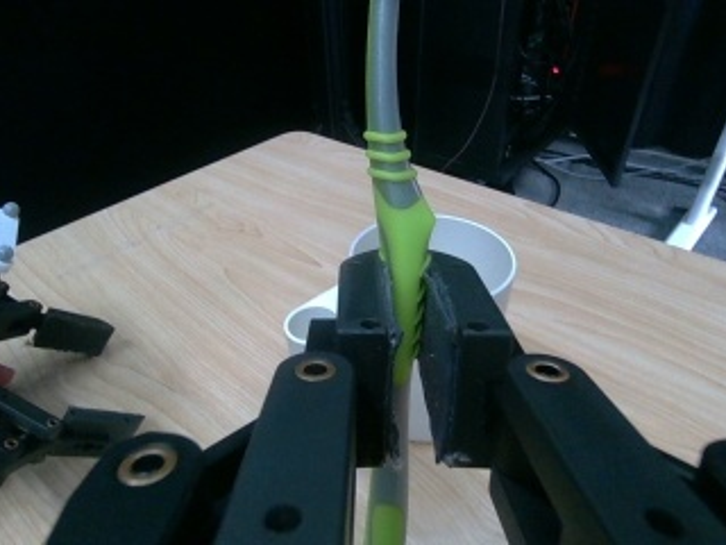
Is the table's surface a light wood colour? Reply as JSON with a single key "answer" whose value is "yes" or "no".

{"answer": "yes"}

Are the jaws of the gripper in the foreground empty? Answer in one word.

No

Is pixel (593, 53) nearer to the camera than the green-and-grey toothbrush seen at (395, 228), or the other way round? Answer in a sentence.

Between the green-and-grey toothbrush seen at (395, 228) and pixel (593, 53), the one more in the foreground is the green-and-grey toothbrush seen at (395, 228).

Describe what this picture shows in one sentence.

A black robot gripper holds a green-and-grey toothbrush-like object upright over a light wooden table, with a white cup-like container behind it and another black gripper at the left.

